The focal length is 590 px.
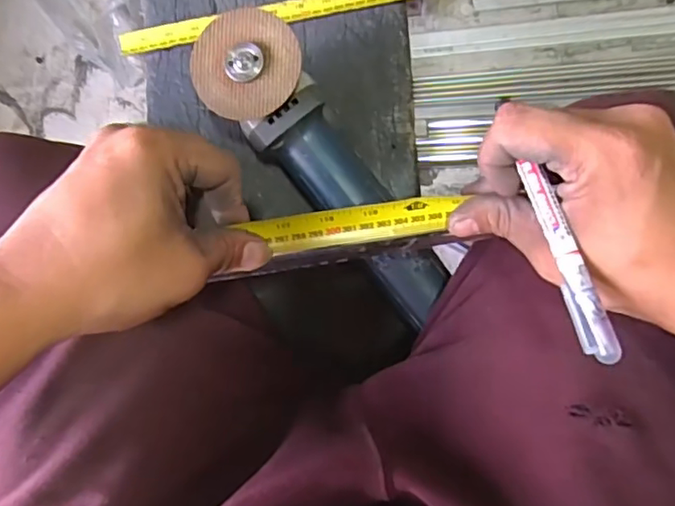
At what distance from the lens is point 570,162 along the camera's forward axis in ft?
0.880

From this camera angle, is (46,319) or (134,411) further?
(134,411)

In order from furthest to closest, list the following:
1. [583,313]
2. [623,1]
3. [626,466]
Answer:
[623,1] → [626,466] → [583,313]

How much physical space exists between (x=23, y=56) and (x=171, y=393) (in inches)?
33.51

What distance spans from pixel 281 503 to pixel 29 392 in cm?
15.8

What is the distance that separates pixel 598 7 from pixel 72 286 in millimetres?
892

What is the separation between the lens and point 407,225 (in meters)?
0.347

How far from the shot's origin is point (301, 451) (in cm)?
36.7

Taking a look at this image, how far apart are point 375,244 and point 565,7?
2.366 feet

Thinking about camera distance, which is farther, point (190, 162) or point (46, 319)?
point (190, 162)

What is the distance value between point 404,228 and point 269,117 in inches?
6.79

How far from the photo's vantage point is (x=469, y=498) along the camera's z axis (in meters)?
0.346

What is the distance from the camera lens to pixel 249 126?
468mm

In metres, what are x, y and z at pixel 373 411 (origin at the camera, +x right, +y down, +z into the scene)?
(0.023, 0.103, 0.395)

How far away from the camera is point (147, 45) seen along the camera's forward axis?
21.43 inches

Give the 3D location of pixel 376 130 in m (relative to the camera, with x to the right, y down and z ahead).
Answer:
(0.034, -0.109, 0.526)

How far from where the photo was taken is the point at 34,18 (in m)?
0.958

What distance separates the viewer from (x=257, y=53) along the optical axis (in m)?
0.439

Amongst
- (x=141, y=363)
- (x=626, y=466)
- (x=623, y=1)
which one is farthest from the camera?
(x=623, y=1)

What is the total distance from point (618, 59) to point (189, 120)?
0.669 metres

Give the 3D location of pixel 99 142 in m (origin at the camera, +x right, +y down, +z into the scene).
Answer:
(-0.114, -0.053, 0.275)

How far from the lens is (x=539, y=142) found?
27.0cm

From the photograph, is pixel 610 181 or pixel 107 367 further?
pixel 107 367
